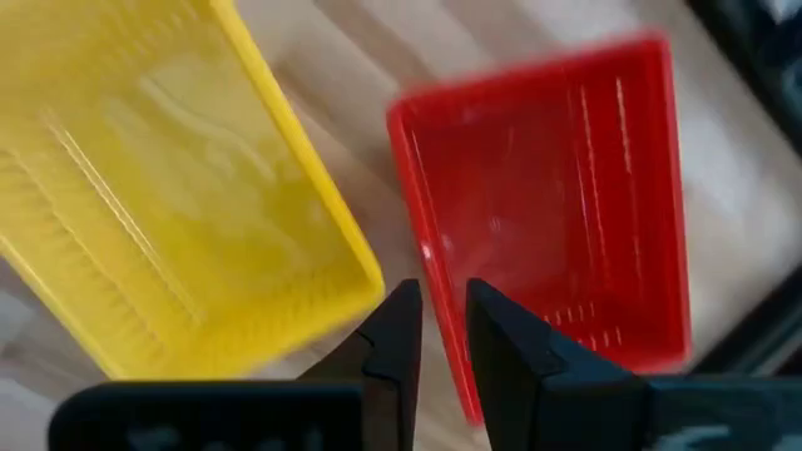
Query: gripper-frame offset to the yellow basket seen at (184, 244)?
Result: 0.131 metres to the left, then 0.030 metres down, then 0.105 metres forward.
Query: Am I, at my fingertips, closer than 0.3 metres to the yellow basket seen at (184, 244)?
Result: Yes.
